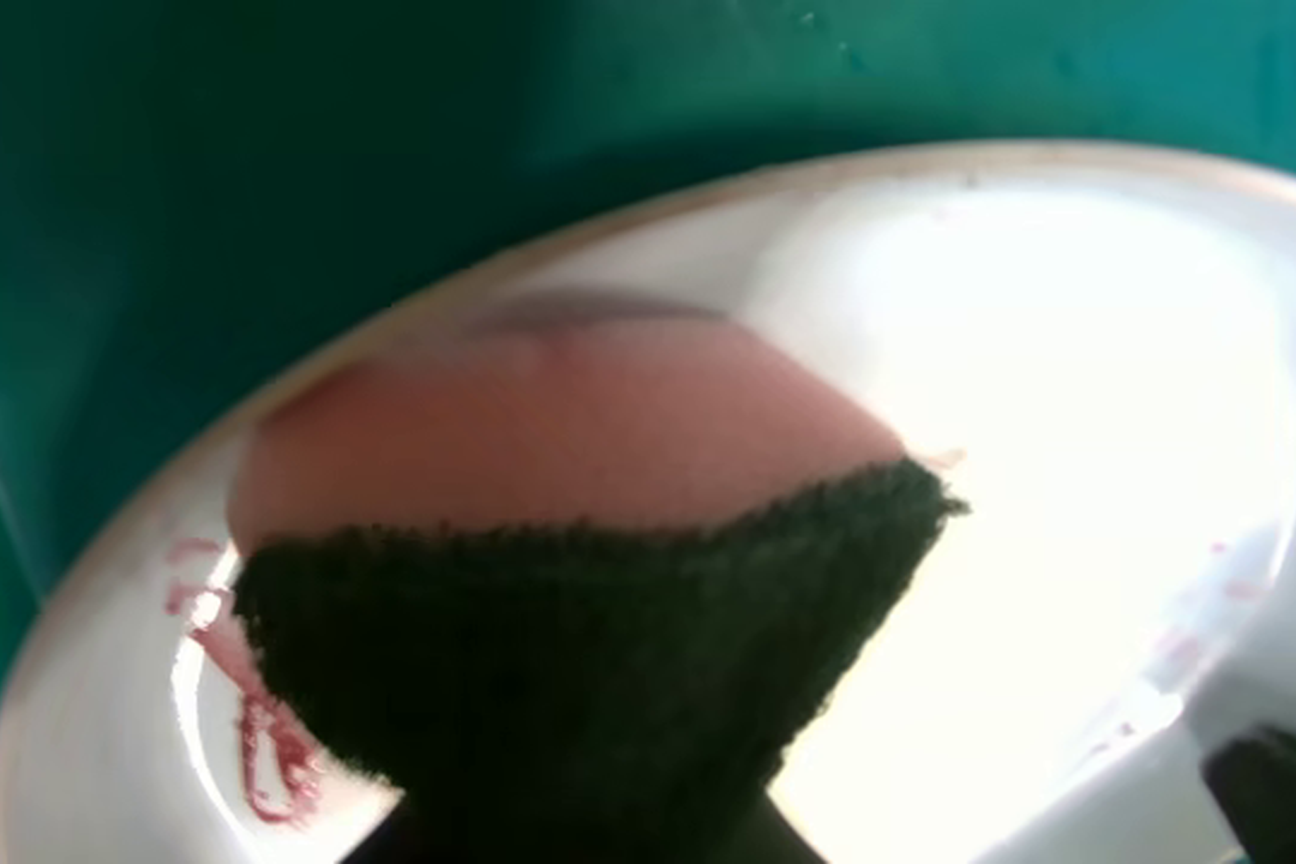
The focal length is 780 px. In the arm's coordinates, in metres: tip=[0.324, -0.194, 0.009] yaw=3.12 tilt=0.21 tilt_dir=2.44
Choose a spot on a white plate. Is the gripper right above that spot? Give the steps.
White plate: pixel (1071, 301)
Where the gripper would land: (565, 643)
Error right in the image ≈ 0.055 m
Error up in the image ≈ 0.047 m
Image right, in the arm's axes = (cos(yaw), sin(yaw)) = (cos(3.12), sin(3.12)) = (-1.000, 0.022)
Image up, in the arm's axes = (-sin(yaw), cos(yaw)) = (-0.022, -1.000)
Move = error right × image right + error up × image up = 0.055 × (-1.000, 0.022) + 0.047 × (-0.022, -1.000) = (-0.056, -0.046) m
Target = tip + move = (0.324, -0.194) + (-0.056, -0.046) = (0.268, -0.240) m
Distance to move = √((-0.056)² + (-0.046)²) = 0.072 m
Lined up (within 0.02 m)? 0.072 ≥ 0.02, so no
